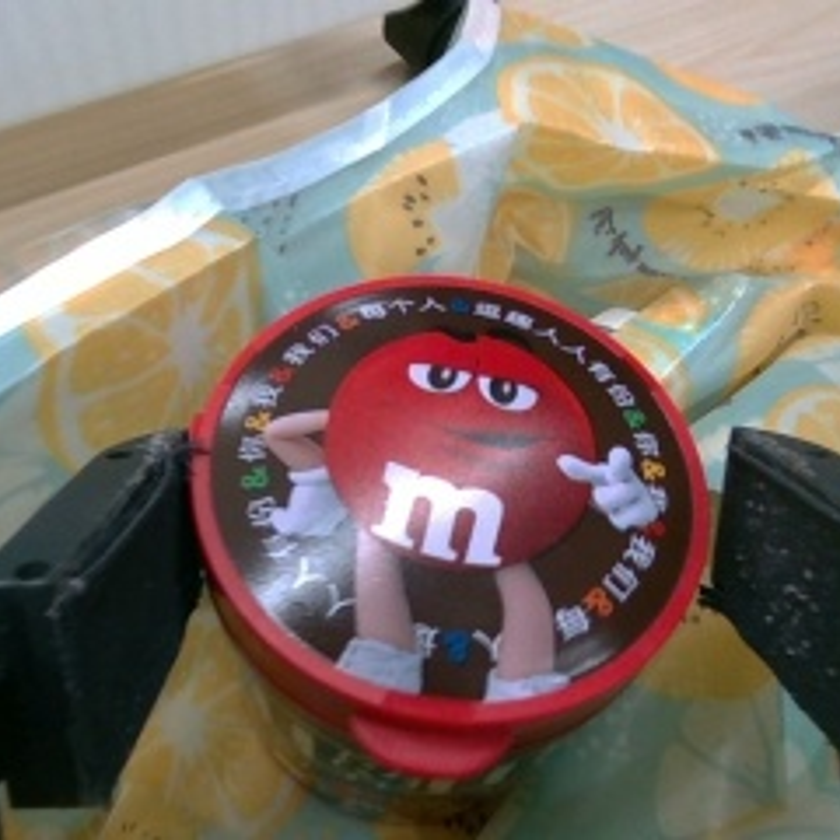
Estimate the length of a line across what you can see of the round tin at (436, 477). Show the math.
Real span ≈ 5.3 cm
Opposite edges: (361, 285), (542, 744)
Apparent span = sqrt((542 - 361)^2 + (744 - 285)^2) = 493 px
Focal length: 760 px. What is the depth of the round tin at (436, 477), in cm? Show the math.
Distance = focal length * real span / apparent span = 760 * 5.3 / 493 = 8.2 cm
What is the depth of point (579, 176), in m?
0.15
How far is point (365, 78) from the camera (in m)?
0.23
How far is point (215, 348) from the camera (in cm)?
11.3
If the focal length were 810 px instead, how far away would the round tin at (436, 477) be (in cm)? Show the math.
Distance = focal length * real span / apparent span = 810 * 5.3 / 493 = 8.7 cm
